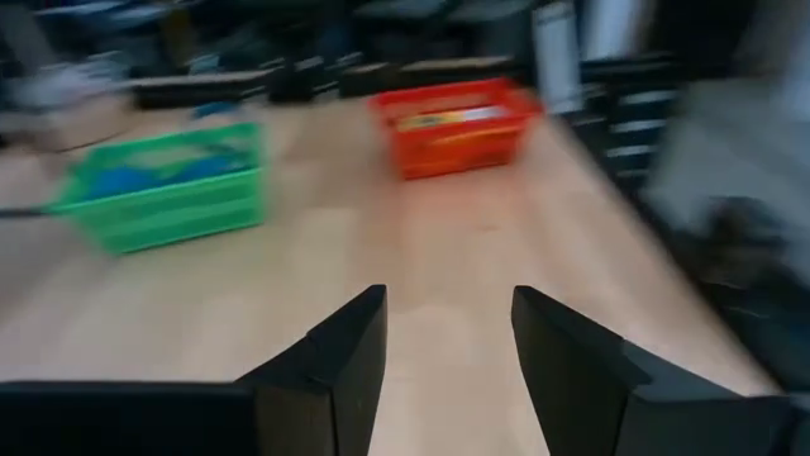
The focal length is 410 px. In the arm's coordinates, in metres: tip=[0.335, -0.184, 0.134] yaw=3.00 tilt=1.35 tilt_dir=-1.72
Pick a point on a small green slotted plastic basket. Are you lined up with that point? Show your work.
Small green slotted plastic basket: pixel (172, 213)
Where the gripper would land if lowered vertically: below the picture
Gap right in the picture ~ -0.208 m
Gap up in the picture ~ 0.218 m
Picture right, in the arm's axes = (cos(yaw), sin(yaw)) = (cos(3.00), sin(3.00)) = (-0.990, 0.141)
Picture up, in the arm's axes = (-sin(yaw), cos(yaw)) = (-0.141, -0.990)
Move = gap right * picture right + gap up * picture up = -0.208 * (-0.990, 0.141) + 0.218 * (-0.141, -0.990) = (0.175, -0.245) m
Goal = tip + move = (0.335, -0.184) + (0.175, -0.245) = (0.510, -0.429) m
Distance to move = sqrt(0.175**2 + (-0.245)**2) = 0.301 m
Lined up (within 0.02 m)? 0.301 >= 0.02, so no
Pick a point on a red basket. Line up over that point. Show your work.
Red basket: pixel (460, 146)
Where the gripper would land if lowered vertically: below the picture
Gap right in the picture ~ 0.048 m
Gap up in the picture ~ 0.348 m
Picture right, in the arm's axes = (cos(yaw), sin(yaw)) = (cos(3.00), sin(3.00)) = (-0.990, 0.141)
Picture up, in the arm's axes = (-sin(yaw), cos(yaw)) = (-0.141, -0.990)
Move = gap right * picture right + gap up * picture up = 0.048 * (-0.990, 0.141) + 0.348 * (-0.141, -0.990) = (-0.097, -0.338) m
Goal = tip + move = (0.335, -0.184) + (-0.097, -0.338) = (0.238, -0.522) m
Distance to move = sqrt((-0.097)**2 + (-0.338)**2) = 0.352 m
Lined up before moving (within 0.02 m)? 0.352 >= 0.02, so no
